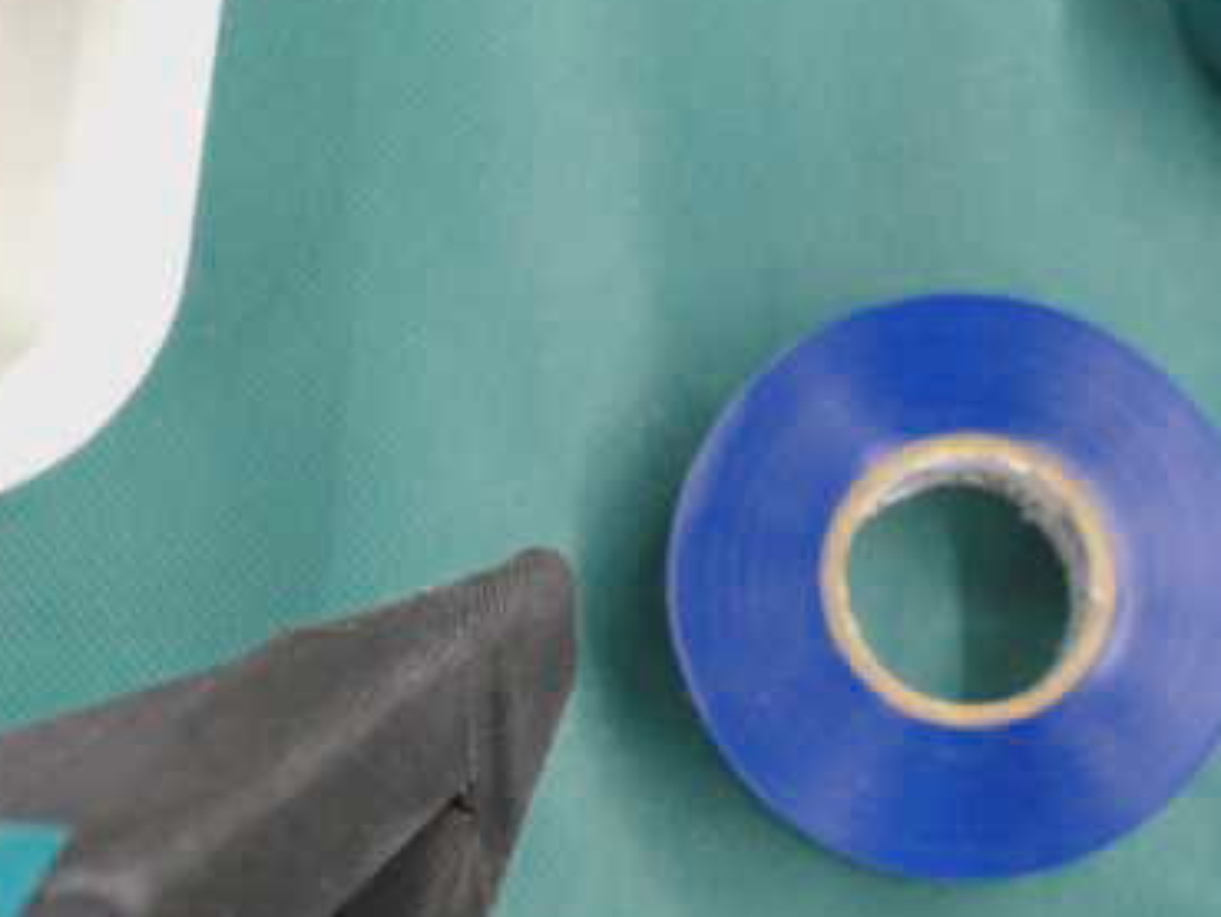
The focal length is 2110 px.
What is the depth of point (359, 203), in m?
0.28
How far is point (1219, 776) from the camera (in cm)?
27.6
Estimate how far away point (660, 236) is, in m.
0.28
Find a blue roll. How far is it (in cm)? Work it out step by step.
Location: (1010, 398)
Opposite edges: (964, 296), (964, 878)
Apparent size = 878 - 296 = 582 px
Physical size ≈ 7.3 cm
Distance = focal length × physical size / apparent size = 2110 × 7.3 / 582 = 26.5 cm
